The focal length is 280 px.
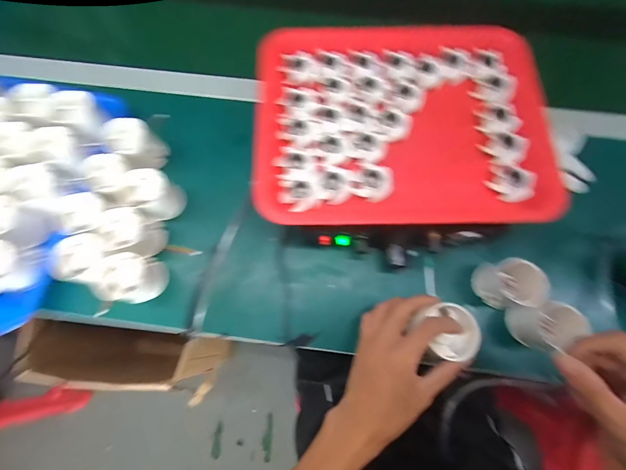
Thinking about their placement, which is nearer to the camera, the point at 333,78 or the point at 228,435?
the point at 333,78

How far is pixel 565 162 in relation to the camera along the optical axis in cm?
40.4

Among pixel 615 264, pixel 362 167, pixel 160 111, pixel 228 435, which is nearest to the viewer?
pixel 362 167

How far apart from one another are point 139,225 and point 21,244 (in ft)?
0.437

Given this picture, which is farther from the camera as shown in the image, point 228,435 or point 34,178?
point 228,435

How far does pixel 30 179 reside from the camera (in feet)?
1.162

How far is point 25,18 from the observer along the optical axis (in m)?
1.599

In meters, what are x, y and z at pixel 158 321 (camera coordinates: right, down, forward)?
(-0.195, 0.109, 0.359)

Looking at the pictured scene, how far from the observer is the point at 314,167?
0.328 metres

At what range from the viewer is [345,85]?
35.9 centimetres

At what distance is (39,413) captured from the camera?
0.780 metres

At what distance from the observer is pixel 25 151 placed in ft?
1.207

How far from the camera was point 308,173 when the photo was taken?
325mm

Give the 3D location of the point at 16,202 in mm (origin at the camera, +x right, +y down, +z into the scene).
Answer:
(-369, -40, 353)

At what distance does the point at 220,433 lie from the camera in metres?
0.940

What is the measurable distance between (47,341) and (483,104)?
3.203ft

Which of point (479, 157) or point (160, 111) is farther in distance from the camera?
point (160, 111)

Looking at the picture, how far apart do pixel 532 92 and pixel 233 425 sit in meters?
1.144

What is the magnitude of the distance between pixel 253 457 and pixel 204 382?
397 mm

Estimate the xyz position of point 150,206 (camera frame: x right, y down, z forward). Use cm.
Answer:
(-20.4, -3.5, 35.6)

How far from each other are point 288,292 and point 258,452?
0.865 meters

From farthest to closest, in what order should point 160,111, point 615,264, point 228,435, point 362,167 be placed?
1. point 228,435
2. point 160,111
3. point 615,264
4. point 362,167

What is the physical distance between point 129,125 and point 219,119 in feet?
0.429
